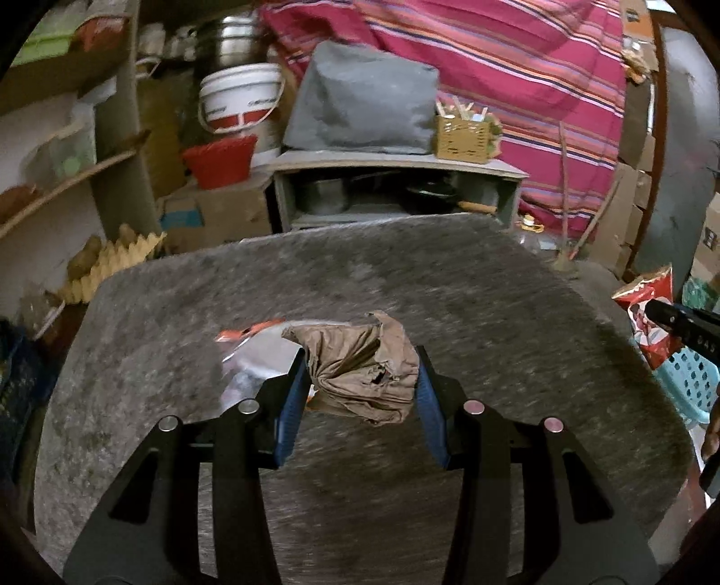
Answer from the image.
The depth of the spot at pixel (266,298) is 0.311 m.
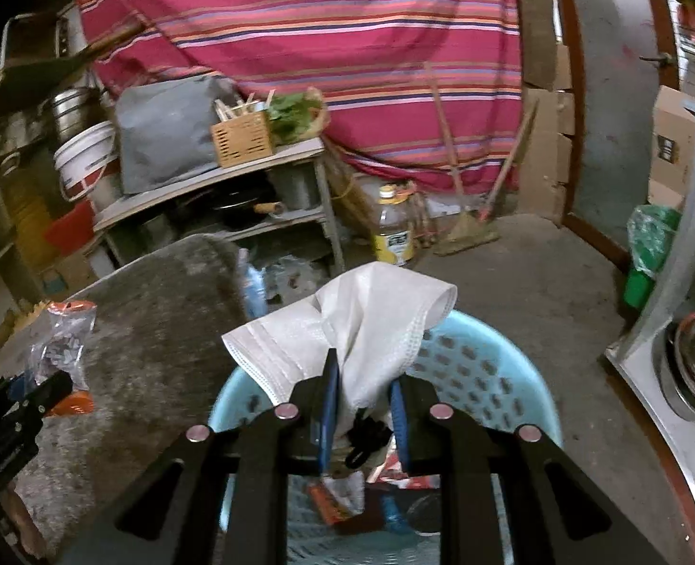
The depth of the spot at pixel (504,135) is 1.118 m.
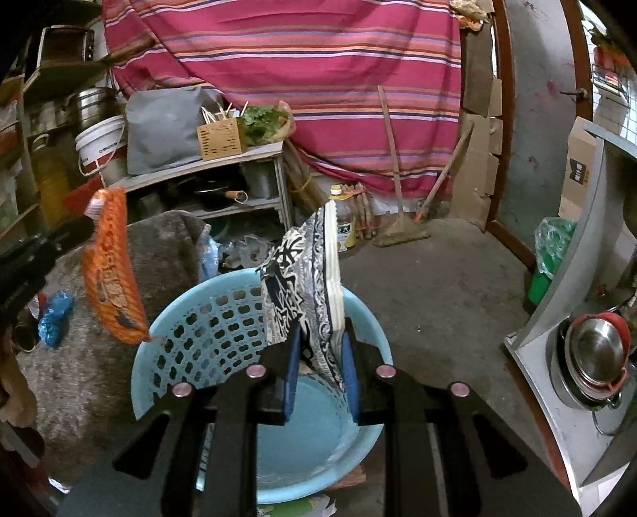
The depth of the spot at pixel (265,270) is 0.142 m.
